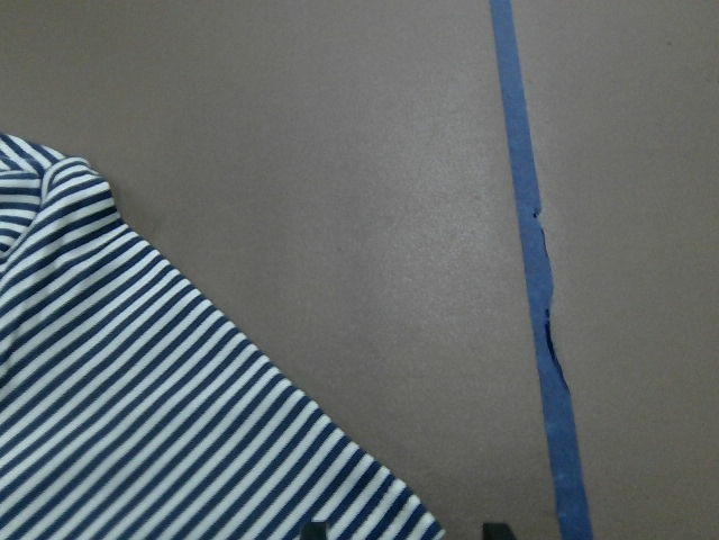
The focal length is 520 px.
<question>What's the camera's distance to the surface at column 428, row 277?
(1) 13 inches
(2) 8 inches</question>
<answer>(2) 8 inches</answer>
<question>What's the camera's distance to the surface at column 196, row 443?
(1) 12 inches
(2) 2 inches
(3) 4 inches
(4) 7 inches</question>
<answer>(4) 7 inches</answer>
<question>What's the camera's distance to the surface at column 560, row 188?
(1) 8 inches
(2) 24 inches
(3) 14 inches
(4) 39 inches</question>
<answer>(1) 8 inches</answer>
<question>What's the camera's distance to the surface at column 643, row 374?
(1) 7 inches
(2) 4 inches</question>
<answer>(1) 7 inches</answer>
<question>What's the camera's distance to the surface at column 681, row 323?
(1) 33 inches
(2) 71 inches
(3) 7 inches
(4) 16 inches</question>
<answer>(3) 7 inches</answer>
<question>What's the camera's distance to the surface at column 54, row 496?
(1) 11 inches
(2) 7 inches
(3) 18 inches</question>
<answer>(2) 7 inches</answer>
